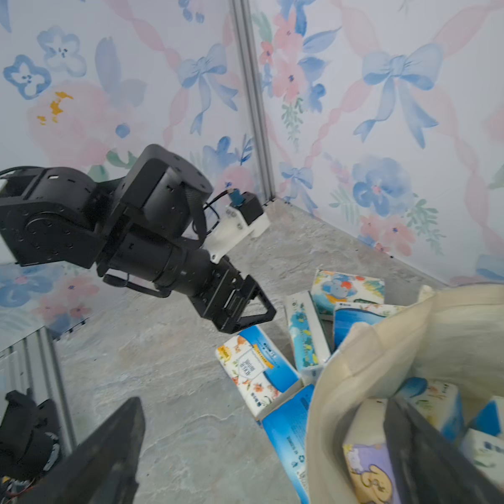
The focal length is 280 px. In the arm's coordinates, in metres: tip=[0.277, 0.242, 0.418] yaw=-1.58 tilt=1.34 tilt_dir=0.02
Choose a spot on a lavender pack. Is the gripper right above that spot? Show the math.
Lavender pack: pixel (368, 476)
Going straight down, the gripper lands: below the picture
Offset right in the picture ≈ 0.057 m
Offset up in the picture ≈ 0.029 m
Picture right, in the arm's axes = (cos(yaw), sin(yaw)) = (cos(-1.58), sin(-1.58)) = (-0.009, -1.000)
Picture up, in the arm's axes = (-sin(yaw), cos(yaw)) = (1.000, -0.009)
Move = offset right × picture right + offset up × picture up = 0.057 × (-0.009, -1.000) + 0.029 × (1.000, -0.009) = (0.028, -0.057) m
Goal = tip + move = (0.277, 0.242) + (0.028, -0.057) = (0.305, 0.185) m
Length of the move = √(0.028² + (-0.057)²) = 0.064 m
Lined up (within 0.02 m)? 0.064 ≥ 0.02, so no
